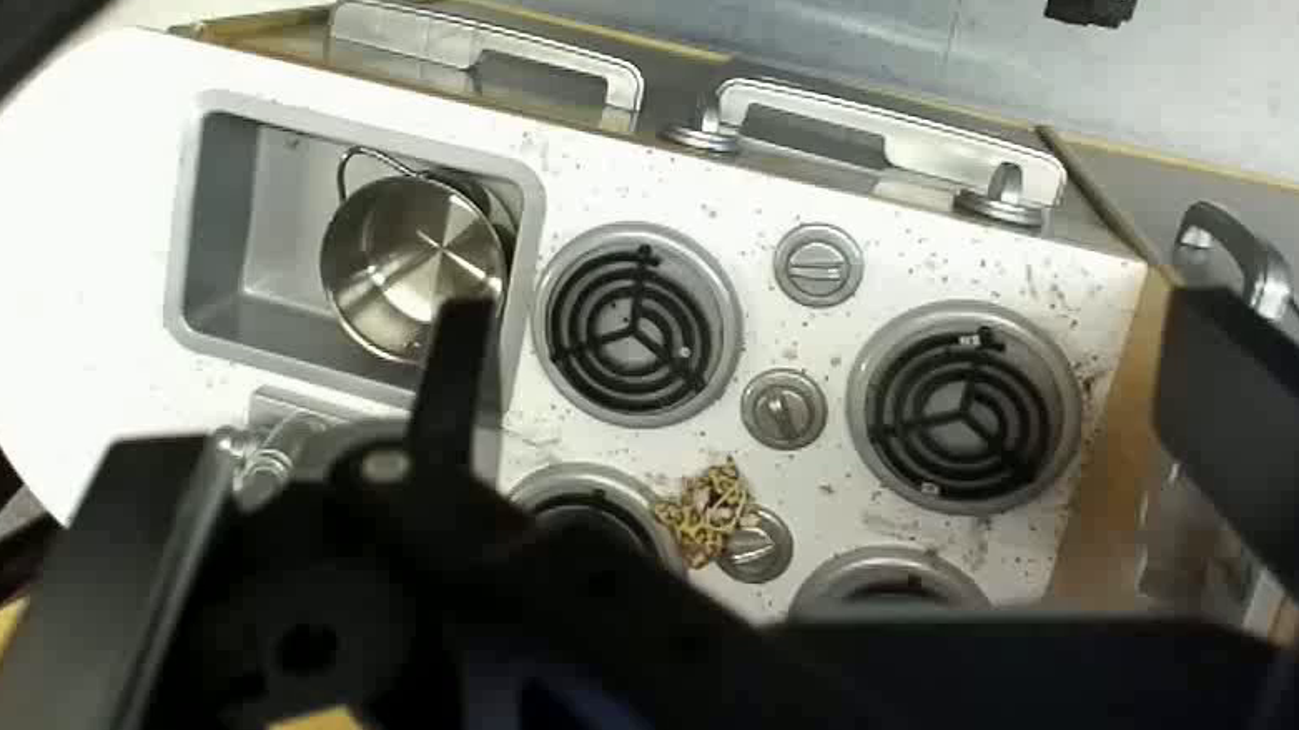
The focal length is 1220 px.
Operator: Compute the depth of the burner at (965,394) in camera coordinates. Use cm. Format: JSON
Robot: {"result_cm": 73.3}
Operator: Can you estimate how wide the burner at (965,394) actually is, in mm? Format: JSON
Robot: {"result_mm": 132}
